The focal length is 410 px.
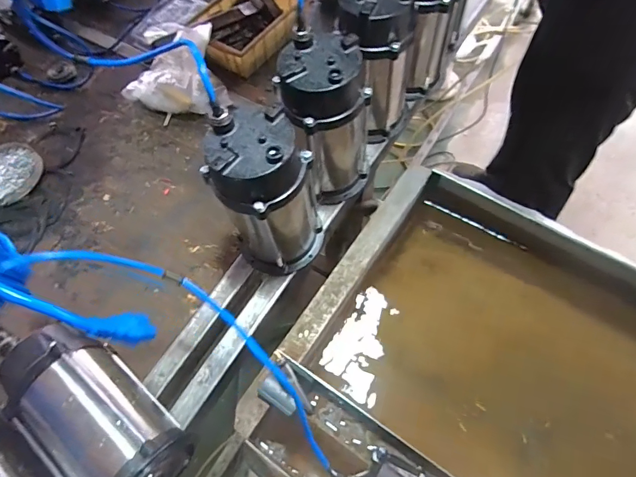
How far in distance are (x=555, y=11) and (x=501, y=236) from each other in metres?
0.64

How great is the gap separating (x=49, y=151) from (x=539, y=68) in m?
1.21

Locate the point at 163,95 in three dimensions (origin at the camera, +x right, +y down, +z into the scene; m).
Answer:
(-0.311, -0.286, 0.802)

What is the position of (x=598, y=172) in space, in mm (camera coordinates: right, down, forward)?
(1127, -265, 1669)

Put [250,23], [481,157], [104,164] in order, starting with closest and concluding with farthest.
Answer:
[104,164]
[250,23]
[481,157]

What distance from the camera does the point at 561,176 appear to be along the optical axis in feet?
3.78

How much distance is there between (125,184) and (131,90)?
0.21 m

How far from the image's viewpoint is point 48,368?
0.49 metres

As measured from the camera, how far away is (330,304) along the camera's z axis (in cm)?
64.3

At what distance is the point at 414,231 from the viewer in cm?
82.7

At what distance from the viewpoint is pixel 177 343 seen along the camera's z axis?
0.62 meters

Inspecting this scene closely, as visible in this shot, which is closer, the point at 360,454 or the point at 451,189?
the point at 360,454

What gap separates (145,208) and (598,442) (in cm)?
89.1

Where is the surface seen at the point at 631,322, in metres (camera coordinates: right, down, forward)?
(0.549, 0.148, 0.729)

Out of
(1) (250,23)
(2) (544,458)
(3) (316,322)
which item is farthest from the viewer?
(1) (250,23)

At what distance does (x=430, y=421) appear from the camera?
0.74 metres

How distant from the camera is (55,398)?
0.47 meters

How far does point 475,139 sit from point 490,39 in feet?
1.42

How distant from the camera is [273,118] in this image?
0.48 metres

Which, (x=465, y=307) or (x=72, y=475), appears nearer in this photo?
(x=72, y=475)

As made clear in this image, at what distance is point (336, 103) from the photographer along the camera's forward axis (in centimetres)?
54.7

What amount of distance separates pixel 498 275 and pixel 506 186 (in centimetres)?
68.3

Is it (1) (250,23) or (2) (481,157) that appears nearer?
(1) (250,23)
